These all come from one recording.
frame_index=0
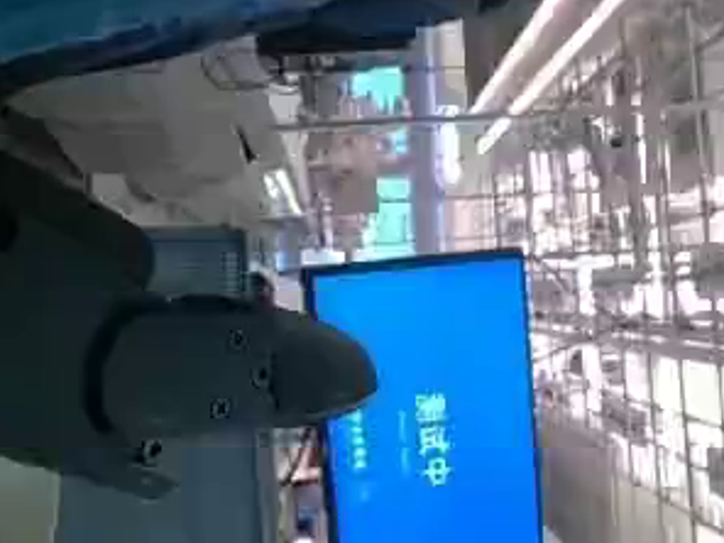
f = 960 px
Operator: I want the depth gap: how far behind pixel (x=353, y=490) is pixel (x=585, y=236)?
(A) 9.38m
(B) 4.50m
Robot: B
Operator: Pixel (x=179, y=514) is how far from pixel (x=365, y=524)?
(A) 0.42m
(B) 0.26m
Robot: A
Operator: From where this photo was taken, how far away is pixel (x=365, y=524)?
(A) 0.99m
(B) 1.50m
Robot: B
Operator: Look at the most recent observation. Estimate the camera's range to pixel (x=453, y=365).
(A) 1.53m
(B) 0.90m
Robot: A
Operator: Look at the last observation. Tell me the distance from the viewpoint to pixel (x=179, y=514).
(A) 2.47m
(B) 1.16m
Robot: B
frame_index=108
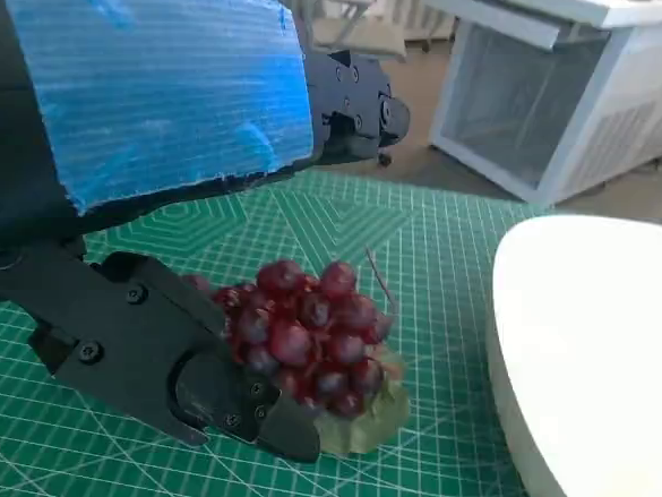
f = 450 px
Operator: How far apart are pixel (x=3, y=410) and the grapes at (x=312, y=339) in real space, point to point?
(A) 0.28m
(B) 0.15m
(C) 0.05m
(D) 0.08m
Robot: B
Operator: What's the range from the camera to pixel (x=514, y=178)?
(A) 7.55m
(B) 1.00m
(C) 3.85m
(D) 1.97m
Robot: D
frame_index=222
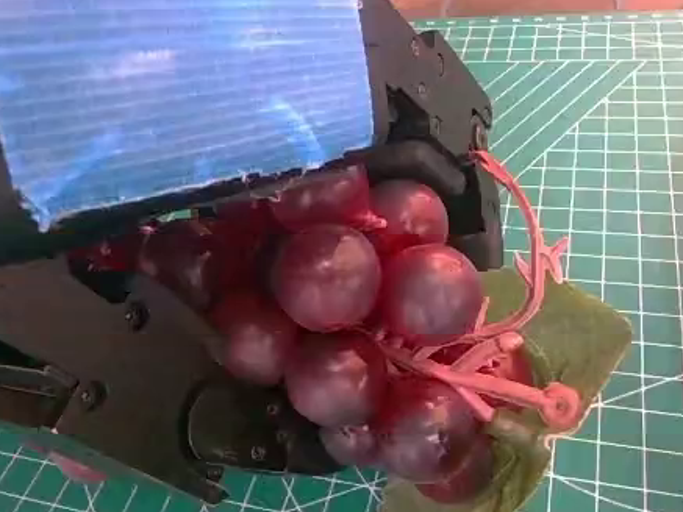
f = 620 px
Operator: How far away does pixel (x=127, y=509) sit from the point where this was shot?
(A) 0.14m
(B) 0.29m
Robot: A
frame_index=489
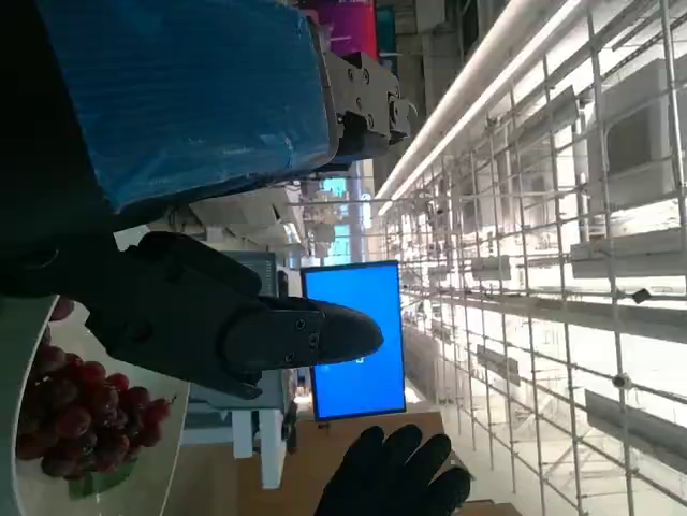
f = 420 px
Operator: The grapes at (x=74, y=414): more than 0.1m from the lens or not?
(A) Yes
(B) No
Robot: A
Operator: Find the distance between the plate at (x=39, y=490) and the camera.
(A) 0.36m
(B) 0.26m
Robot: B
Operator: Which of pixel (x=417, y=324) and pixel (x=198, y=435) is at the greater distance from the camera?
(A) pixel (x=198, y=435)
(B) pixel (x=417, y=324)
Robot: B
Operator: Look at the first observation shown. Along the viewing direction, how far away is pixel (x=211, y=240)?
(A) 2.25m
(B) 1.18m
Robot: B
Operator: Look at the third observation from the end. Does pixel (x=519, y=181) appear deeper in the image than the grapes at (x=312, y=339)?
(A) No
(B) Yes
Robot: B
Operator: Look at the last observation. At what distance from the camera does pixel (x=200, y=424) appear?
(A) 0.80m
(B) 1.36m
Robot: B
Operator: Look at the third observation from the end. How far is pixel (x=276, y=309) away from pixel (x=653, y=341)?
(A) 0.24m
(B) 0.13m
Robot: A
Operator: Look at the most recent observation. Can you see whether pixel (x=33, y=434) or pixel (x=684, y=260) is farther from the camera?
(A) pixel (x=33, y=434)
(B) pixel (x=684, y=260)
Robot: B
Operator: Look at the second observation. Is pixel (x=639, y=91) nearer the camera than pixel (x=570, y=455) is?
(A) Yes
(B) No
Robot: B
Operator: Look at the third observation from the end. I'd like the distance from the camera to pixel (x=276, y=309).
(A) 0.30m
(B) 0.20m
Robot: B
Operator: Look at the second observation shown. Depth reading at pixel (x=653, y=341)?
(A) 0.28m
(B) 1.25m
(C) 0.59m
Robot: A
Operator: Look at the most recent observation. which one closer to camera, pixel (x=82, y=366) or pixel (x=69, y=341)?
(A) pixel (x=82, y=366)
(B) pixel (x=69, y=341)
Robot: A
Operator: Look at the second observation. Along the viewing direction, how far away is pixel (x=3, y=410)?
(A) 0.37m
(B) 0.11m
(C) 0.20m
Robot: C
